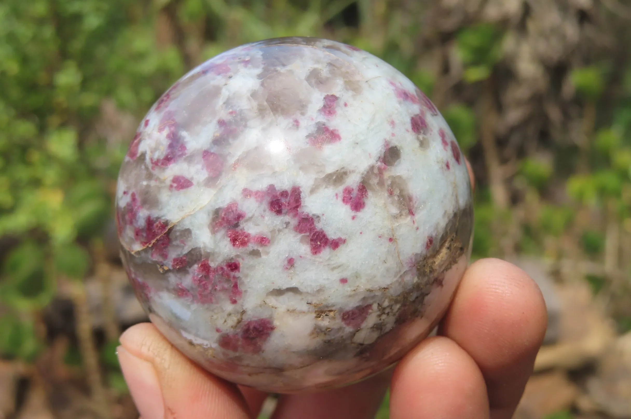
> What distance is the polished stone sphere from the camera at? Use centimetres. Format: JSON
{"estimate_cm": 12}
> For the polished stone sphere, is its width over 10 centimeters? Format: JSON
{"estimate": false}
